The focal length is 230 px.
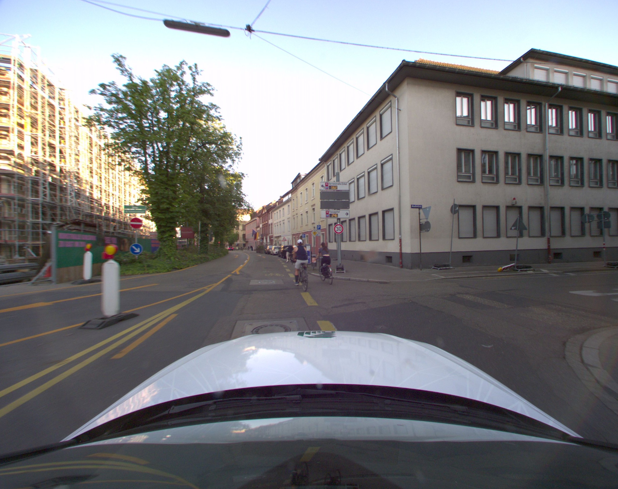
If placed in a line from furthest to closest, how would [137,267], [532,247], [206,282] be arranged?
[532,247] > [137,267] > [206,282]

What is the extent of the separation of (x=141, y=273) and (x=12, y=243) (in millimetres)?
20169

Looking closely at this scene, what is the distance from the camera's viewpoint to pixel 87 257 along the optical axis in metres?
9.23

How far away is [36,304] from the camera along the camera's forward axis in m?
5.81

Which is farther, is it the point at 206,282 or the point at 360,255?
the point at 360,255

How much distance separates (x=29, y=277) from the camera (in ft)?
32.6

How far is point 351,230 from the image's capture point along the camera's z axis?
839 inches

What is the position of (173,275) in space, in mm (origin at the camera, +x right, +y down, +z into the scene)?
(-6805, 1544, 11284)

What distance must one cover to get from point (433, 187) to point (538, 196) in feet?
26.2

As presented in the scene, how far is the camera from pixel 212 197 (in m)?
25.7

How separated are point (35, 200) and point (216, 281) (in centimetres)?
2636

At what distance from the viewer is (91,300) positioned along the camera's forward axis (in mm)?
6428

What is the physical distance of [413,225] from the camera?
531 inches

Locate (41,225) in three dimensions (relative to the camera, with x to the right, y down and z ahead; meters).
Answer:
(-29.82, -1.86, 25.37)

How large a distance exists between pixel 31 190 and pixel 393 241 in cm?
3610

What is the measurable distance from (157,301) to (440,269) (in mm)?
13379

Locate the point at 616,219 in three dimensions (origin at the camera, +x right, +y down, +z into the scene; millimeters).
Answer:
(22384, -1742, 17092)

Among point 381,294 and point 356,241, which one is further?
point 356,241

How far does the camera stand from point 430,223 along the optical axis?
13761 mm

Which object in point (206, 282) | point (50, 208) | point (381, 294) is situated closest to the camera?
point (381, 294)

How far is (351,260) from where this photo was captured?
20943 millimetres

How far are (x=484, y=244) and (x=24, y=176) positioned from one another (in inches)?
1500

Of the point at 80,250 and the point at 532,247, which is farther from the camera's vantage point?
the point at 532,247
